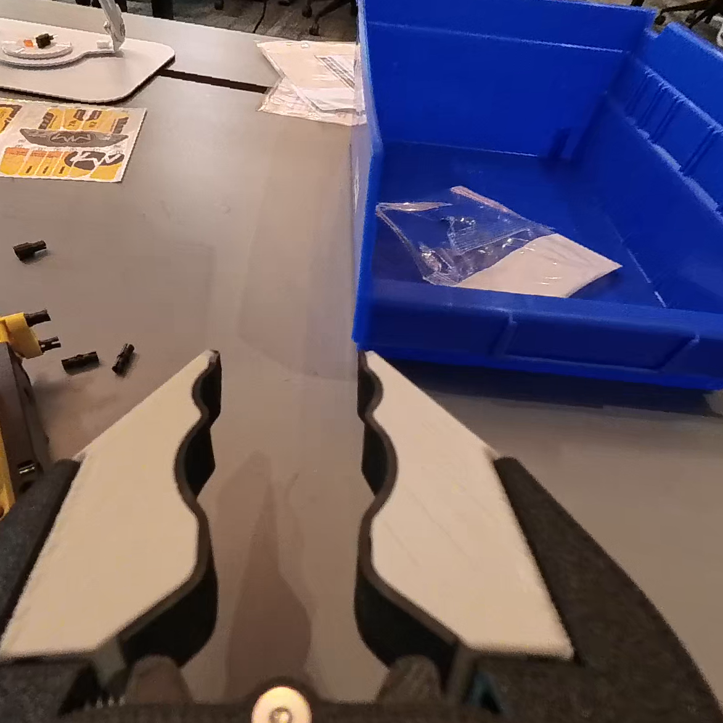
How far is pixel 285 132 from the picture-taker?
16.92 inches

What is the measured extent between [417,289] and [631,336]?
0.298 feet

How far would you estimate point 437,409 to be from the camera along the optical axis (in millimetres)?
111

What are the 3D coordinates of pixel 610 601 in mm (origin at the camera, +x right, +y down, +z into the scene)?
(34, 33, 71)

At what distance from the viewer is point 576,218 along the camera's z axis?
39.2cm

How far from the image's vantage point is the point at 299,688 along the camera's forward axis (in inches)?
5.63

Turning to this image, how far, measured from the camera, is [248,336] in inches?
9.86

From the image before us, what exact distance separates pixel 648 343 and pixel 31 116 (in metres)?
0.453

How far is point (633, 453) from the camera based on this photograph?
0.241m

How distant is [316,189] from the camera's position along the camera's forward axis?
14.55 inches

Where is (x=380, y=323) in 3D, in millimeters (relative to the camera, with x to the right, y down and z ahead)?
(6, -15, 215)

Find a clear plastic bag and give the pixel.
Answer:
[478,243]

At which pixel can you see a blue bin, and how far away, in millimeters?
[600,198], 411 millimeters

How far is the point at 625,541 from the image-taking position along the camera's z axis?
20.6 cm

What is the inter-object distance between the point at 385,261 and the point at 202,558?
0.855 feet

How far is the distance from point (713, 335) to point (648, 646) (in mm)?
196
